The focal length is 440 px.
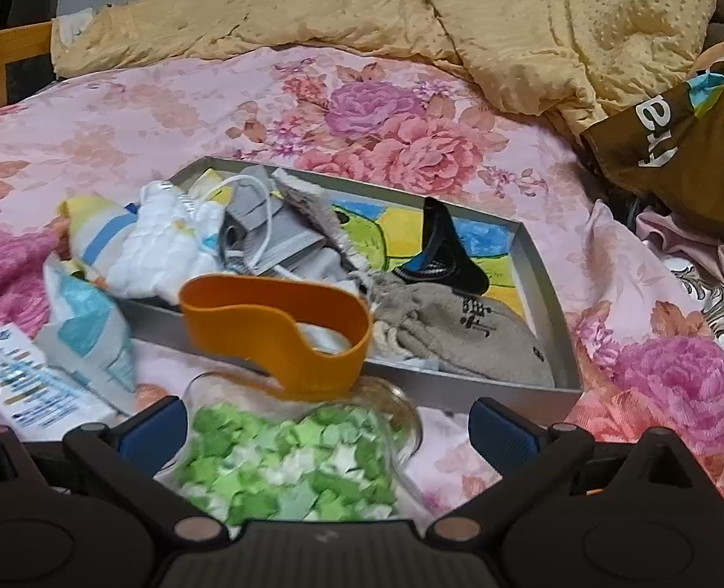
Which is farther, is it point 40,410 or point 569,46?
point 569,46

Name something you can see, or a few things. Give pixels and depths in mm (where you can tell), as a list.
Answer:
- grey pouch [453, 333]: 279 mm
- grey tray [549, 299]: 345 mm
- orange band [275, 339]
- blue-white soft pack [90, 333]: 198 mm
- white towel [161, 250]: 246 mm

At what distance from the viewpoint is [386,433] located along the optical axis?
0.208 m

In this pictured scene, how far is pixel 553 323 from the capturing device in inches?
12.83

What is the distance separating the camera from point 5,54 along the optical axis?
1.408 ft

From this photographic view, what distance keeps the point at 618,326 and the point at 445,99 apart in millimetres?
419

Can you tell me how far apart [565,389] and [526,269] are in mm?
182

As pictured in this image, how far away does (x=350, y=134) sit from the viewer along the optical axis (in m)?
0.564

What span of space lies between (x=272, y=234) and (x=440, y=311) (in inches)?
4.62

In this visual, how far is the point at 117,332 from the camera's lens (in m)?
0.215

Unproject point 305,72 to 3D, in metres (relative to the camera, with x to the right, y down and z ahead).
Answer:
(-0.078, -0.323, 0.585)

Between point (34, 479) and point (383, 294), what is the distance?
0.232m

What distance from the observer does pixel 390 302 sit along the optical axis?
26.9 centimetres

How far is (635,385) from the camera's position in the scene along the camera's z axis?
297 mm

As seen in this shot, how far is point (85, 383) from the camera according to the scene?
198 millimetres

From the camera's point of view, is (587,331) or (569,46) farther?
(569,46)

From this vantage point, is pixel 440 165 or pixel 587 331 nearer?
pixel 587 331

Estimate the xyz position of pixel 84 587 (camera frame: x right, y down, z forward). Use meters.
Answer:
(-0.032, 0.035, 0.036)
